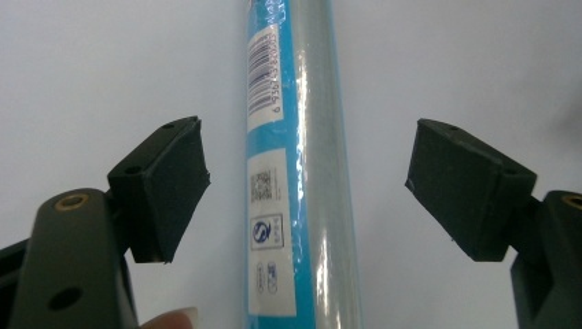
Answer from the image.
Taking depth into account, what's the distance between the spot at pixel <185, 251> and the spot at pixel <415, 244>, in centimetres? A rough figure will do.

15

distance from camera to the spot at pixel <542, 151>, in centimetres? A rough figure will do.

23

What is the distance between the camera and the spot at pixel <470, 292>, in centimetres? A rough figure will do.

19

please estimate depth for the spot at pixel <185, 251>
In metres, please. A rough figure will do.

0.18

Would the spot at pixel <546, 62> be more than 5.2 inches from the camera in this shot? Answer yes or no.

Yes.

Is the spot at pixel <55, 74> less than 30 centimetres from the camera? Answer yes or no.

Yes.

